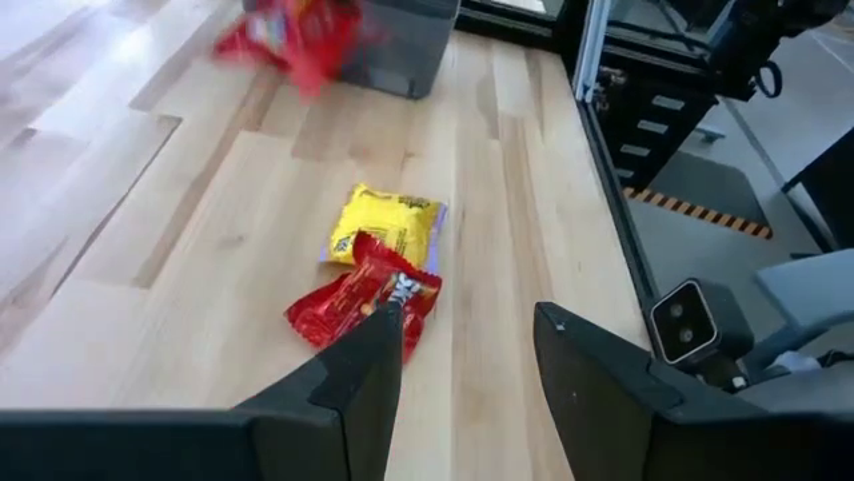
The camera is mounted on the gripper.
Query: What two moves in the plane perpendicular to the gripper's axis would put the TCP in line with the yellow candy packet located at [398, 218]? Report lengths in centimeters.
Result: 3.3 centimeters left / 2.8 centimeters down.
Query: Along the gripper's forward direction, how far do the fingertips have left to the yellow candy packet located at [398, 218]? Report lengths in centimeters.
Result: 18.5 centimeters.
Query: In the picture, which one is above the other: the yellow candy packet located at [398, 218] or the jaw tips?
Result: The yellow candy packet located at [398, 218].
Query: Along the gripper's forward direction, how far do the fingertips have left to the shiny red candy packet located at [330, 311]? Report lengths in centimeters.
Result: 12.1 centimeters.
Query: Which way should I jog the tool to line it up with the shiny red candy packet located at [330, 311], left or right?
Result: Left.
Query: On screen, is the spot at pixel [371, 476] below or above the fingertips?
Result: Below.
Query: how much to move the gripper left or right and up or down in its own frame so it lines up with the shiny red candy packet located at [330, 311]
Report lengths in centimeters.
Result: 6.8 centimeters left / 6.5 centimeters down.
